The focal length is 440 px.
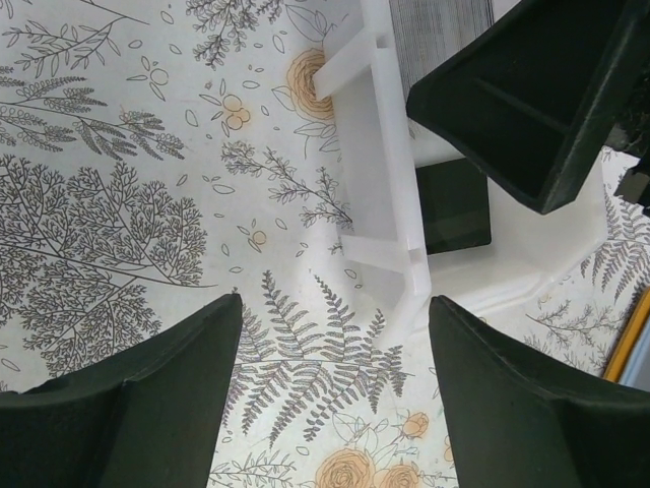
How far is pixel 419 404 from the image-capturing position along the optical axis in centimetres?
28.2

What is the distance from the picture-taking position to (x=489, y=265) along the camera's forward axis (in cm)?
26.7

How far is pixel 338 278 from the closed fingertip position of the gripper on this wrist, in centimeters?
10.8

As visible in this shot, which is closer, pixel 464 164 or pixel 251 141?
pixel 251 141

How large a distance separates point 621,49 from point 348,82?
5.23 inches

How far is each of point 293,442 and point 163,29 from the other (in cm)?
23.3

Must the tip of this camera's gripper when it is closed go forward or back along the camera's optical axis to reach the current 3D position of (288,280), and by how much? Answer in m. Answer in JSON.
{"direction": "forward", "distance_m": 0.098}

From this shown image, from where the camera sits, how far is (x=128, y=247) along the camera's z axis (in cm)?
21.9

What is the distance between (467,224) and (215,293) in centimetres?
15.9

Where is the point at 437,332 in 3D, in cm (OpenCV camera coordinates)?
(3.6, 2.8, 13.8)

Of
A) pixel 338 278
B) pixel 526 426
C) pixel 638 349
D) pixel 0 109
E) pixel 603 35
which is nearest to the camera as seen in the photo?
pixel 526 426

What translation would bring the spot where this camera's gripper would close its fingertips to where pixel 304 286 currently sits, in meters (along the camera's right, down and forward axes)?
(-0.016, 0.004, 0.101)

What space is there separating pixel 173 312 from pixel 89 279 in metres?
0.04

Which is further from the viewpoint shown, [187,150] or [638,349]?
[638,349]

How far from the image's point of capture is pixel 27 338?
0.21 metres

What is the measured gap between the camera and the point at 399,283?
0.658 feet

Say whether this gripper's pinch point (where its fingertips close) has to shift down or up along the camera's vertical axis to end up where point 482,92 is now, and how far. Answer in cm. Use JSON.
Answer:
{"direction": "up", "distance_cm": 7.0}

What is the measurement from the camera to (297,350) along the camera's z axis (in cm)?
25.1

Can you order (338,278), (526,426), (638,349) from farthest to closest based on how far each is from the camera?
1. (638,349)
2. (338,278)
3. (526,426)

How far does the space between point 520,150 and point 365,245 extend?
0.10m

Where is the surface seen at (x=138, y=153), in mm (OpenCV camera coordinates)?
(-91, -45, 218)

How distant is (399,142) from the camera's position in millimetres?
178

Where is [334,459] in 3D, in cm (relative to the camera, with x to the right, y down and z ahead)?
(0.6, 13.1, 26.4)

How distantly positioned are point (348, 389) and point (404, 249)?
4.66 inches

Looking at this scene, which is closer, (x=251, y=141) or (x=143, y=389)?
(x=143, y=389)

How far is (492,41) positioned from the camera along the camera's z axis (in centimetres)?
13.5

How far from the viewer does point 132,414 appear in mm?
74
